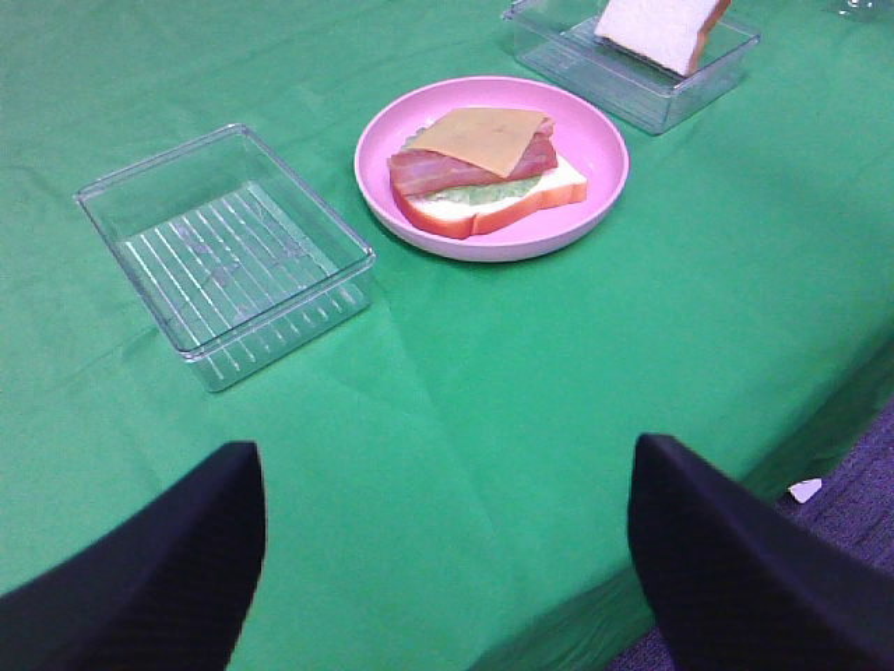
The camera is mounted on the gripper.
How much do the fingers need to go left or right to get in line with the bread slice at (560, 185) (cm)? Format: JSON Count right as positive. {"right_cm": 9.4}
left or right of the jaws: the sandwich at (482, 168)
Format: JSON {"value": "right"}
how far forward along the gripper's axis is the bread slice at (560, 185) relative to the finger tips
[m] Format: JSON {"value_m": 0.416}
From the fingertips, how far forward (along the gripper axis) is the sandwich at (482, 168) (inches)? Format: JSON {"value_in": 16.5}
